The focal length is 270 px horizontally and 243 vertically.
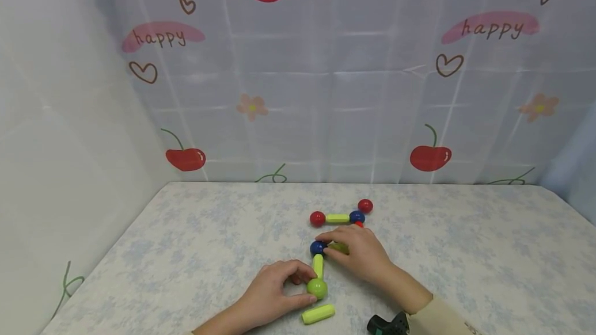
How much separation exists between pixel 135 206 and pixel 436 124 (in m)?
0.725

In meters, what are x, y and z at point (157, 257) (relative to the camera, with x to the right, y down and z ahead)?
(-0.276, 0.196, 0.560)

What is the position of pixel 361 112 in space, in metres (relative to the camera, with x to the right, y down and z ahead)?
(0.140, -0.137, 0.600)

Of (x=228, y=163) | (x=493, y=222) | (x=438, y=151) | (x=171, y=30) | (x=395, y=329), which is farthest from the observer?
(x=228, y=163)

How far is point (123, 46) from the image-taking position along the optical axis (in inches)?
21.16

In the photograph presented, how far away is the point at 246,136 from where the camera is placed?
66.5 centimetres

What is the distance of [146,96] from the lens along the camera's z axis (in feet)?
1.989

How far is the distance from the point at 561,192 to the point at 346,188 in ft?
1.696

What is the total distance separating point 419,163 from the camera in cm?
67.3

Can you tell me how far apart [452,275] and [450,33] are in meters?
0.481

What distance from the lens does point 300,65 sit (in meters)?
0.542

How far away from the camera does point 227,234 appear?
0.601m

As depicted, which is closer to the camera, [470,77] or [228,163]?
[470,77]

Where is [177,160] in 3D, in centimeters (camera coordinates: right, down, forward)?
(-31.2, -2.1, 72.2)

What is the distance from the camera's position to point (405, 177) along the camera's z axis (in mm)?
704

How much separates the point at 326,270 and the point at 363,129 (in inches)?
13.51

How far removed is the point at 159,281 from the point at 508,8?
31.95 inches

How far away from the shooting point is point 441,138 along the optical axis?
62.9 cm

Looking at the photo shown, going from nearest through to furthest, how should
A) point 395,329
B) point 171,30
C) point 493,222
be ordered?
point 395,329, point 171,30, point 493,222

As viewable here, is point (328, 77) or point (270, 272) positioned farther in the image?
point (328, 77)

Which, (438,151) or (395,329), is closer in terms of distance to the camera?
(395,329)

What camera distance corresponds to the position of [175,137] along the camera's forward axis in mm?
678

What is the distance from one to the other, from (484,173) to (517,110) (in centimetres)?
18.7
